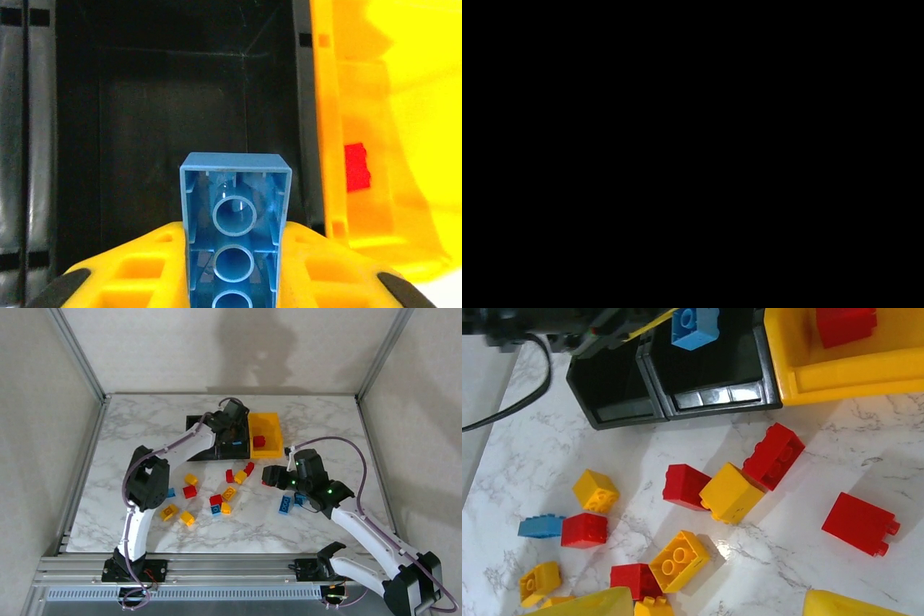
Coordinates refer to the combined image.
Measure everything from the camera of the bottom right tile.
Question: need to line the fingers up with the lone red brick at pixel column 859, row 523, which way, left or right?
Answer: right

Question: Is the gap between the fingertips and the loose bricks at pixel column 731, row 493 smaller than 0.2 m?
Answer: yes

